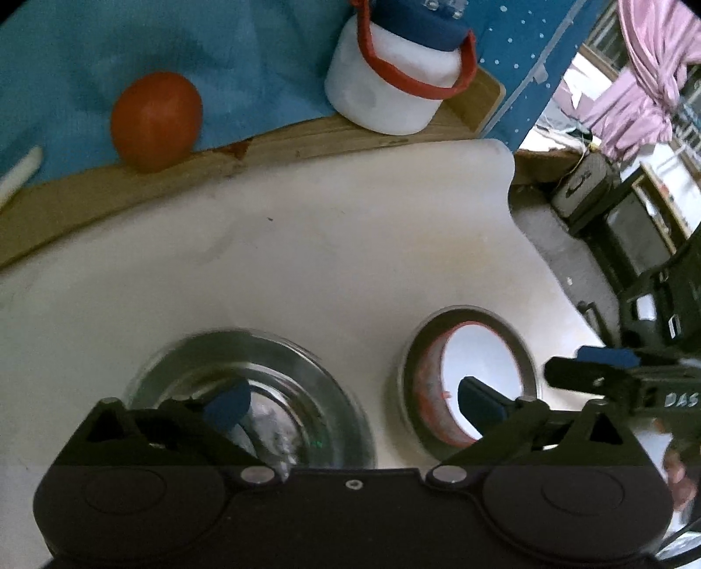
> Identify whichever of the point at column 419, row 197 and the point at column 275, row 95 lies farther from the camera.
The point at column 419, row 197
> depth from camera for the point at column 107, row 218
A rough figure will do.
Approximately 21 cm
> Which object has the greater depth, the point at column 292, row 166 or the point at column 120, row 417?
The point at column 292, row 166
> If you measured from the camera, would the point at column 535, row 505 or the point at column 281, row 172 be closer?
The point at column 535, row 505
